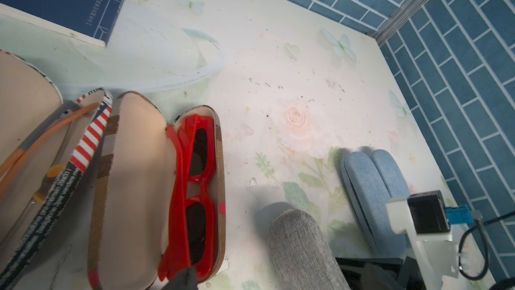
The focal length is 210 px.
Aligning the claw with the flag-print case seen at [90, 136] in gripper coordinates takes 14.1 cm to the left and 2.4 cm up.
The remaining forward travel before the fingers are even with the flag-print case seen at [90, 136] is 8.5 cm.
